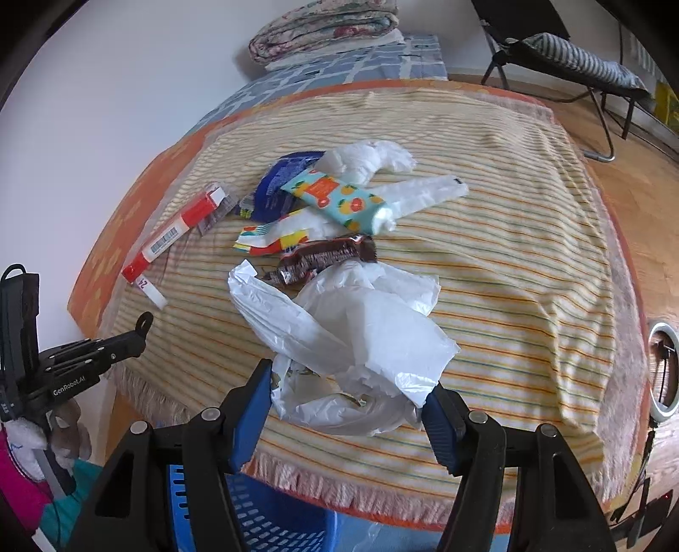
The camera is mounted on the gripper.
What's farther from the viewpoint: point x=379, y=457 or point x=270, y=378?
Point x=379, y=457.

Which sits closer to the camera, point x=142, y=283 or point x=540, y=397, in this frame?
Point x=540, y=397.

Could you check which is nearer to the camera, point x=503, y=282 or point x=362, y=349?
Point x=362, y=349.

I want to know how far point x=411, y=418 is from the camera.
About 92 millimetres.

Estimate the real-world distance between point x=142, y=283 and point x=379, y=457.
About 254 millimetres.

